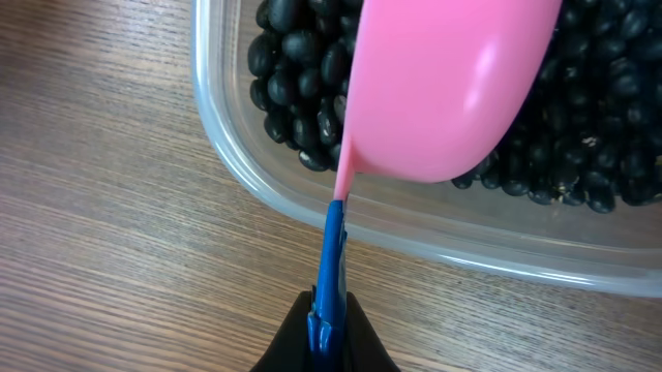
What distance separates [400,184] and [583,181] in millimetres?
71

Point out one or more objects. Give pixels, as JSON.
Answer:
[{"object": "pink scoop", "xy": [445, 84]}]

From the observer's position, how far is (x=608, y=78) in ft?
0.351

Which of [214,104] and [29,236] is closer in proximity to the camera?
[214,104]

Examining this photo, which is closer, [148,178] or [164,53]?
[164,53]

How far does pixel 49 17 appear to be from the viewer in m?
0.161

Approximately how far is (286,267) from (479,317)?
106mm

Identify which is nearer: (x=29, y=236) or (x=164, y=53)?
(x=164, y=53)

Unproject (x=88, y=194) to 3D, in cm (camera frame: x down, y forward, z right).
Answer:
(0.5, 18.7, -13.5)

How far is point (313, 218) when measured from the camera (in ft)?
0.302

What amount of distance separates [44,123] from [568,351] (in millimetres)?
304

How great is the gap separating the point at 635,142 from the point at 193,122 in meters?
0.176

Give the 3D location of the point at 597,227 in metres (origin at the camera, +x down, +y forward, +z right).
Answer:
(0.020, 0.154, 0.125)

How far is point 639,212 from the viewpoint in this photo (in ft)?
0.491

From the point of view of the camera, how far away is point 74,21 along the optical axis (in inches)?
6.28

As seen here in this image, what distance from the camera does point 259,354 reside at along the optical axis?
8.03 inches

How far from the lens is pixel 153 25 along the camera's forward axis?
0.155 metres

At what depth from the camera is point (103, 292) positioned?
207 millimetres
